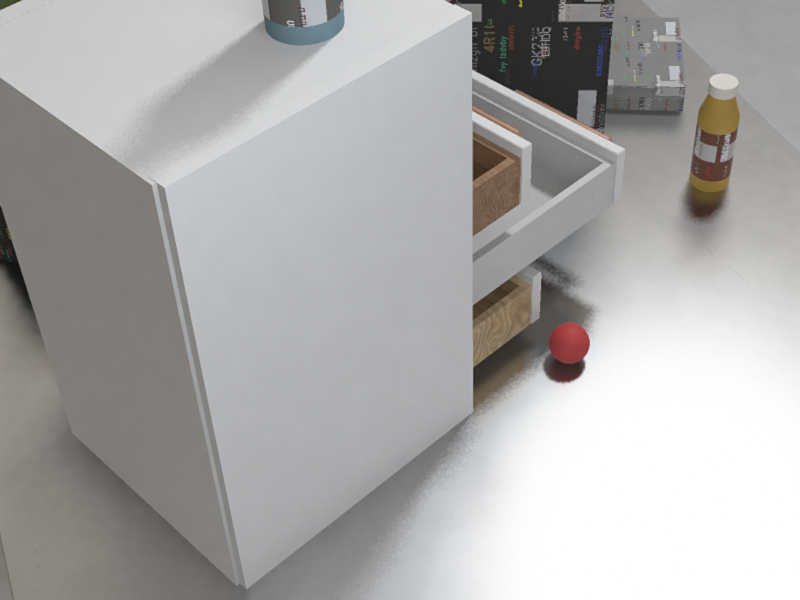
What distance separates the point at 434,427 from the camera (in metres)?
1.22

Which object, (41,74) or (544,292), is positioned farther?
(544,292)

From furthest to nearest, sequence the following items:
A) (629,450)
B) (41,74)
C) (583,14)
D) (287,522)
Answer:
(583,14)
(629,450)
(287,522)
(41,74)

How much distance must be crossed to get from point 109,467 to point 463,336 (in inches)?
13.79

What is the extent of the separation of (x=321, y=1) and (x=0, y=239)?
0.63m

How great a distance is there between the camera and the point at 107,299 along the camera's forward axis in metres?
1.00

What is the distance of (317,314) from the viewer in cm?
100.9

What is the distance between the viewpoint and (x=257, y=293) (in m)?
0.95

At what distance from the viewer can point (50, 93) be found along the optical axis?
2.993ft

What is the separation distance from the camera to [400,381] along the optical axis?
3.746 ft

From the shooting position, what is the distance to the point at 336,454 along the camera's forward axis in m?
1.12

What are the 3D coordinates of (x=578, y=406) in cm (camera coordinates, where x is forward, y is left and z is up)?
(126.2, -16.9, -10.1)

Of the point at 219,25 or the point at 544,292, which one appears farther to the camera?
the point at 544,292

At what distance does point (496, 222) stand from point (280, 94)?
1.456 feet

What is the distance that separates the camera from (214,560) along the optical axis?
113.8 cm

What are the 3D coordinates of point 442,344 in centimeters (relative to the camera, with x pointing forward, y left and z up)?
(116.2, -3.7, -3.9)

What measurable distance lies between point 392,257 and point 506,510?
27.5cm
